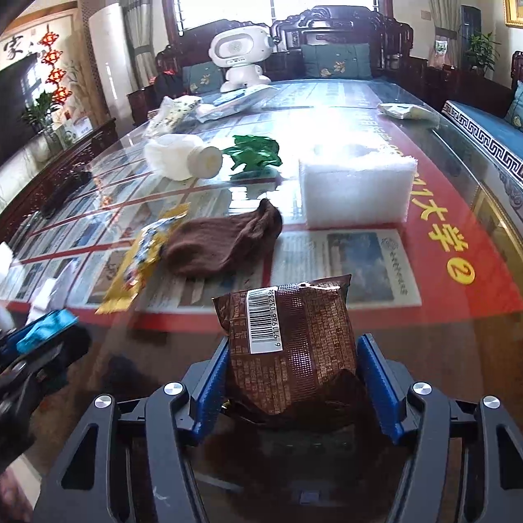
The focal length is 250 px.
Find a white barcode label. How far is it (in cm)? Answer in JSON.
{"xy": [260, 301], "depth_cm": 11.3}
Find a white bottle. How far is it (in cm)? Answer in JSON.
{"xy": [181, 156], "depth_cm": 24.2}
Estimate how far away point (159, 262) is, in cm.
18.8
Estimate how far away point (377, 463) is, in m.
0.091
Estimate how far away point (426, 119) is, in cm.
40.6
